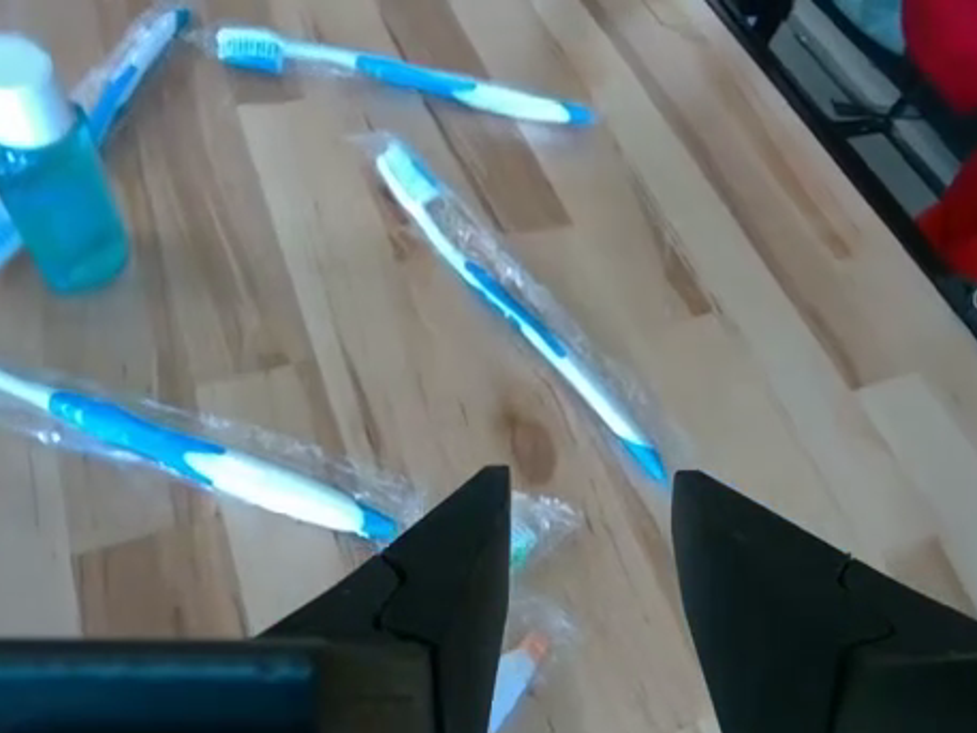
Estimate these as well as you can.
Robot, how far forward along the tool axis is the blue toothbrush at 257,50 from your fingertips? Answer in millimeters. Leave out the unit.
267
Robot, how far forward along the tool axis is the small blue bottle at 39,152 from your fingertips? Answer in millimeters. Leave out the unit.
115
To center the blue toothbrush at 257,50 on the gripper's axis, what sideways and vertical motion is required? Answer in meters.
0.142 left, 0.096 up
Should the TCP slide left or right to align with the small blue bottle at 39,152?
left
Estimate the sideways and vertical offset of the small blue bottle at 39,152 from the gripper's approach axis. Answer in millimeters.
154 left, 52 up
